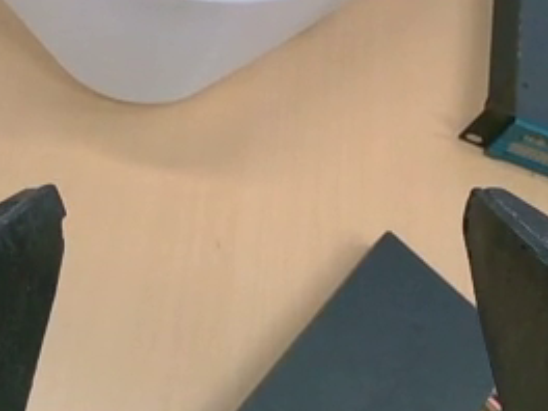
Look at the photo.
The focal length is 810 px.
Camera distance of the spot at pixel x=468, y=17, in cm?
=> 60.5cm
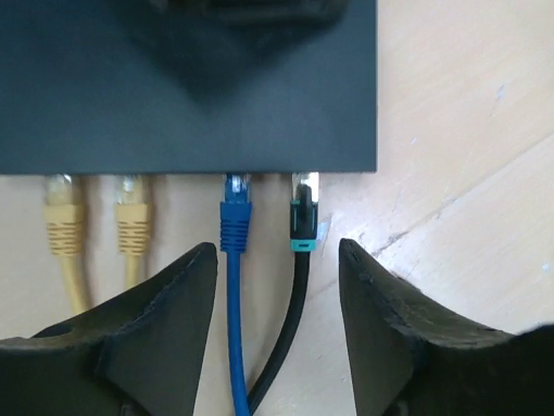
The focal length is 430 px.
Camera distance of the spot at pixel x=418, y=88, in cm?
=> 19.1cm
